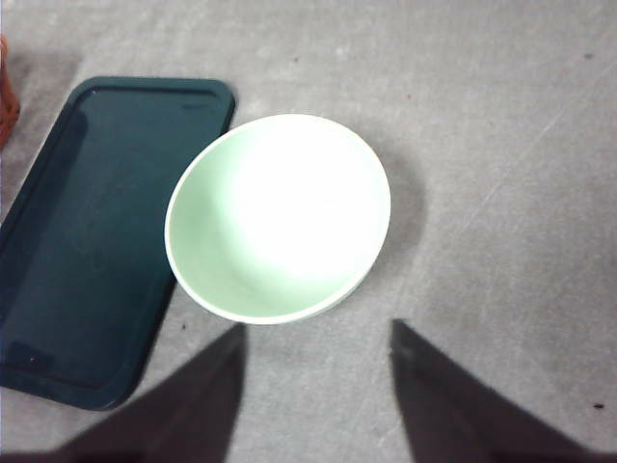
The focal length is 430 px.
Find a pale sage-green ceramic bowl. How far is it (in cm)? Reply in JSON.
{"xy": [277, 219], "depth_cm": 31.8}
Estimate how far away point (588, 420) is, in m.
0.230
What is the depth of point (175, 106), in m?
0.374
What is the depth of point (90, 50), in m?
0.432
